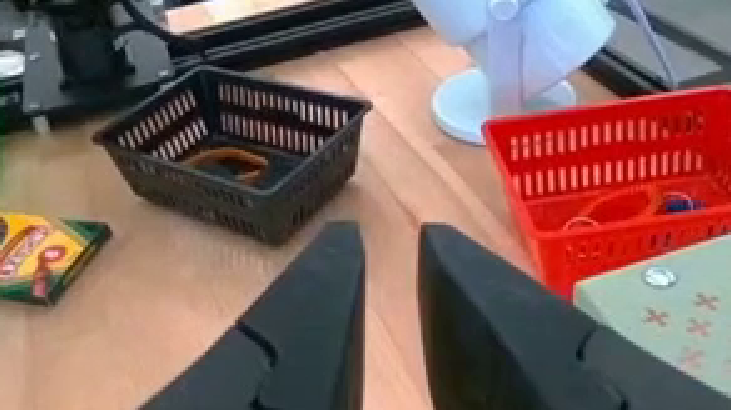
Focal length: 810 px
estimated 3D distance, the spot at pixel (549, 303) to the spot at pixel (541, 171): 417 millimetres
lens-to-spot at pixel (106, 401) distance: 415 millimetres
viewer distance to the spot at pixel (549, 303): 83 millimetres
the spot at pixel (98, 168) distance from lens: 597 millimetres
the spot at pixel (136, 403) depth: 411 millimetres
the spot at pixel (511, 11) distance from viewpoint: 494 millimetres
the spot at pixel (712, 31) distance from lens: 2482 millimetres
